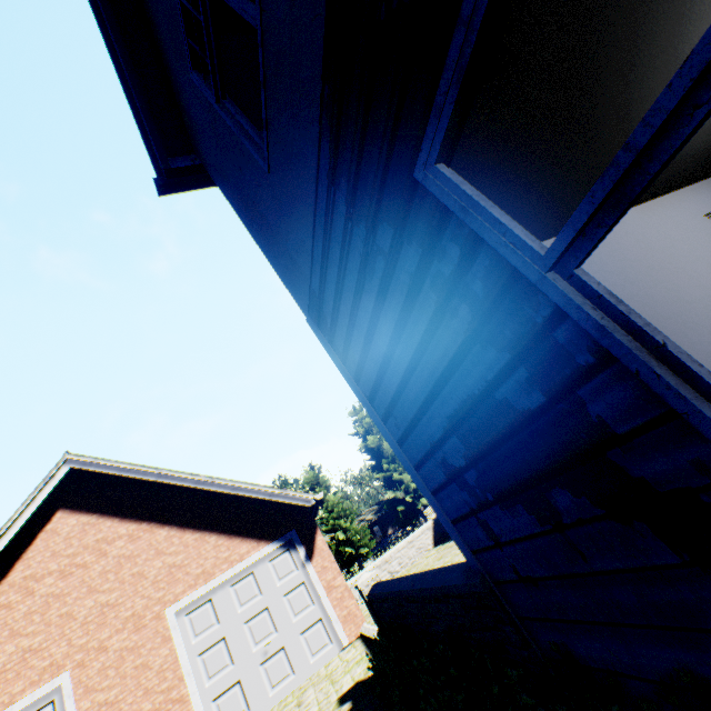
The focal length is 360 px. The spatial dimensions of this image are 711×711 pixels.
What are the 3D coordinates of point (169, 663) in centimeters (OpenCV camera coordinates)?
(-427, 707, 816)

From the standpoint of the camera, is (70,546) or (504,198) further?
(70,546)

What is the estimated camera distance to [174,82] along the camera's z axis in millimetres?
4730

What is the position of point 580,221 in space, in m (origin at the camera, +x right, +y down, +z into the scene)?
(0.73, -0.44, 1.16)

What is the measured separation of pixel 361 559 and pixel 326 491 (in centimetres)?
654

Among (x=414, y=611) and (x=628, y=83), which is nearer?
(x=628, y=83)

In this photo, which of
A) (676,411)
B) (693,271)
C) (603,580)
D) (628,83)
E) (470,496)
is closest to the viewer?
(676,411)

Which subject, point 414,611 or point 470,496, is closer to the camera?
point 470,496

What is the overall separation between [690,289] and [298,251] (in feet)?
17.3

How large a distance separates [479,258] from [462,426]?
1.03 meters

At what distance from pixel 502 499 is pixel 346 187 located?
2.11 metres

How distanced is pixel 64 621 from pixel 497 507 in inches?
439

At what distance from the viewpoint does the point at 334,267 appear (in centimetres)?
278

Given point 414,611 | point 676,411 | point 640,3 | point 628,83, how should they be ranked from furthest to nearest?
point 414,611 > point 628,83 > point 640,3 > point 676,411

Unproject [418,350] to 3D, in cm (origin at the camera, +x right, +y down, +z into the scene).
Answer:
(39, -3, 223)

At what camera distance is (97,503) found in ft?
31.9

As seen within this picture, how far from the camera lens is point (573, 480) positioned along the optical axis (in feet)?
5.18

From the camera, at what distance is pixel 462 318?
5.88 ft

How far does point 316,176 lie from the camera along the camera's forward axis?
2502mm

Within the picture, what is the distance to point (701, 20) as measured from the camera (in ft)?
10.1

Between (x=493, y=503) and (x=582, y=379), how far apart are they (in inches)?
44.7

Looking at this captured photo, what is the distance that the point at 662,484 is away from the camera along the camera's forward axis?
1.26 metres

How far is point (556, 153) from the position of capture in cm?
343
